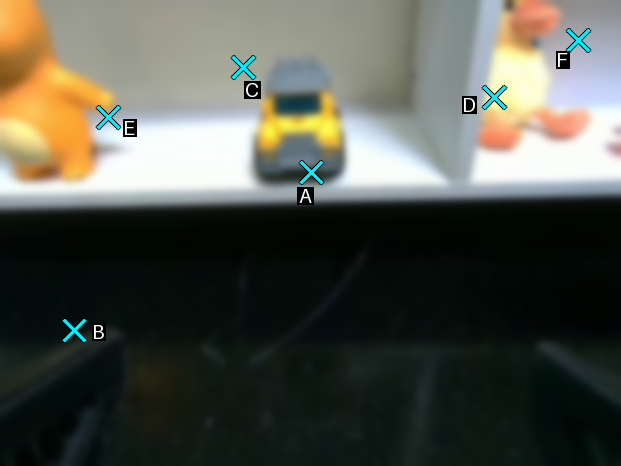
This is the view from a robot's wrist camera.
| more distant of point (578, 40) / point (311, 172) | point (578, 40) |
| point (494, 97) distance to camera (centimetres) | 34 |
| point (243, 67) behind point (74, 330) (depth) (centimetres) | 12 |
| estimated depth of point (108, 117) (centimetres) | 44 |
